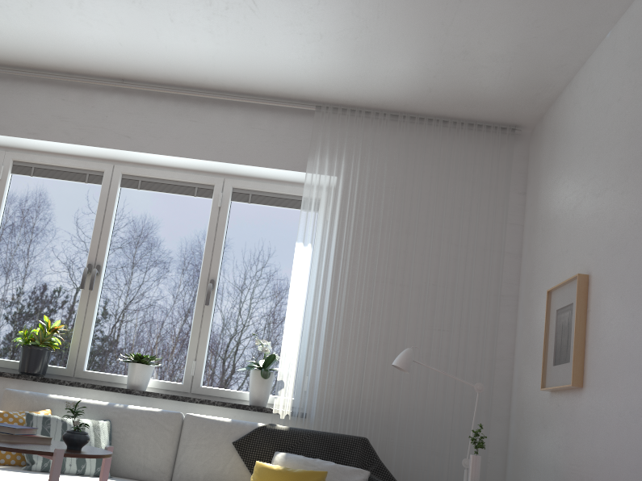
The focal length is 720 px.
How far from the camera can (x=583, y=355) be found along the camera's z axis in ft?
10.8

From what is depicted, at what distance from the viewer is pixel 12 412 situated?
12.0 ft

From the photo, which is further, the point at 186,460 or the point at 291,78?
the point at 291,78

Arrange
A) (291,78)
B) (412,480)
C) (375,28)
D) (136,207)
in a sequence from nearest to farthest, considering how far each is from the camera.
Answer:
(375,28), (412,480), (291,78), (136,207)

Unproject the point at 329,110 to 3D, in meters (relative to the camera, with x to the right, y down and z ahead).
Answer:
(0.05, -0.83, 4.65)

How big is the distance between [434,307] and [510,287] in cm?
52

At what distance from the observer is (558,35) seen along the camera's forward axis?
144 inches

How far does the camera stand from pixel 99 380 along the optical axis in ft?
14.7

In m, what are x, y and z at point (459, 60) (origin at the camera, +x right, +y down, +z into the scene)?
(0.75, -0.98, 3.99)

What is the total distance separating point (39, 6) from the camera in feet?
12.9

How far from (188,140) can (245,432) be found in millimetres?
1940

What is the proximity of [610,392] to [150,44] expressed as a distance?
3.08 m

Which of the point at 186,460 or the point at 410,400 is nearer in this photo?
the point at 186,460

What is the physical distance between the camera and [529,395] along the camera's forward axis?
399cm

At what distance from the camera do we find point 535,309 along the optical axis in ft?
13.4

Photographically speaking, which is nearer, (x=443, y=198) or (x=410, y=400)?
(x=410, y=400)

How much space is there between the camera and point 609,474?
284 centimetres

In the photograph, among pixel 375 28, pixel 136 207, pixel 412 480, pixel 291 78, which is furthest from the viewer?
pixel 136 207

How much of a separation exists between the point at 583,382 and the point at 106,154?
326 centimetres

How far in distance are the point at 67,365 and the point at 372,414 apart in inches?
77.5

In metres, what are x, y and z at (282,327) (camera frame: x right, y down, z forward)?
(-0.25, 0.57, 4.64)

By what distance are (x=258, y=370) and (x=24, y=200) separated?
6.57ft

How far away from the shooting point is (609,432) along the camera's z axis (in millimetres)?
2902
